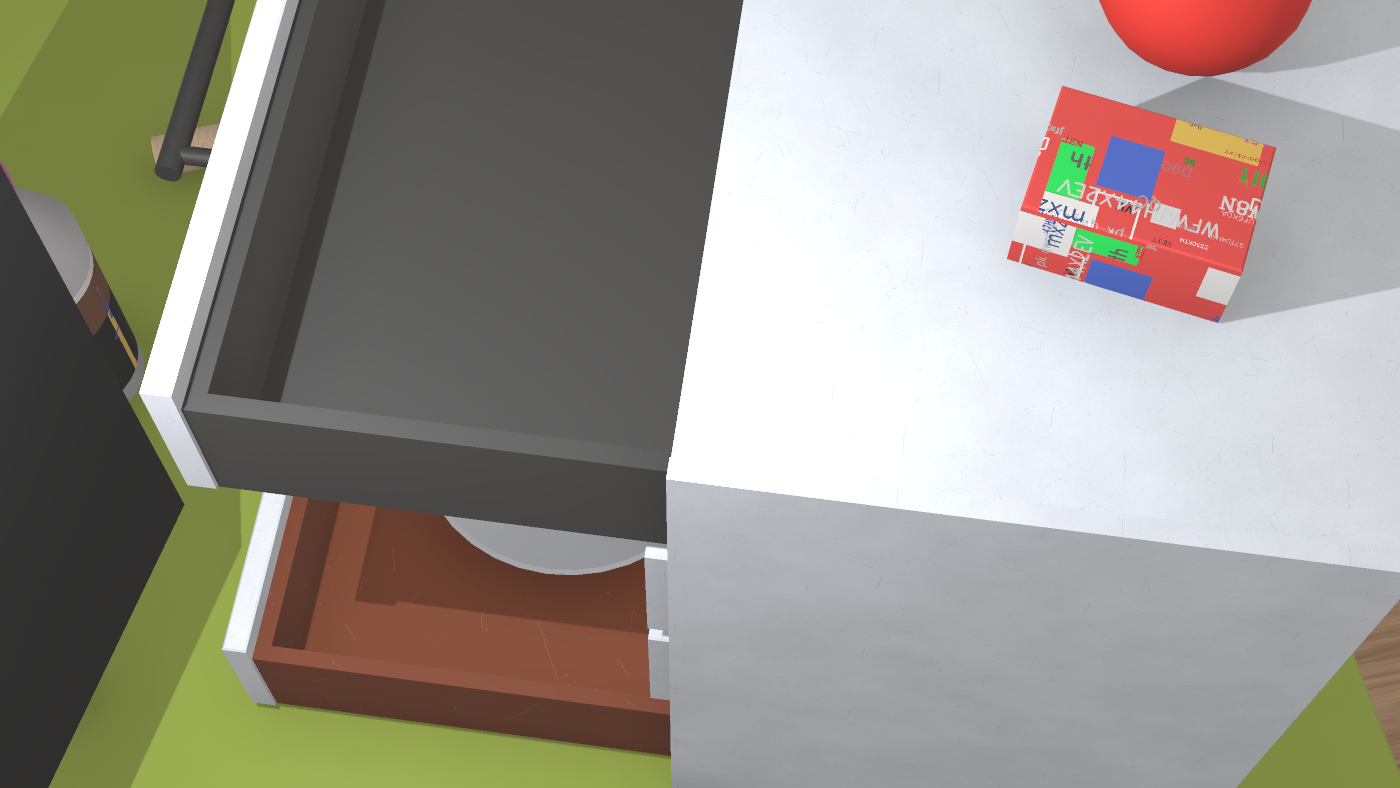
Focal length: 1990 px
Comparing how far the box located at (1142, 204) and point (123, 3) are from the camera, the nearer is the box located at (1142, 204).
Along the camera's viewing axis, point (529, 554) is 106.7 cm out.
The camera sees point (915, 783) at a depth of 97.3 cm.
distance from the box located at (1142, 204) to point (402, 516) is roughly 52.2 cm
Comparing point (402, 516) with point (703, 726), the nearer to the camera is point (703, 726).
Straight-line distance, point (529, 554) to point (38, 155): 41.9 cm.
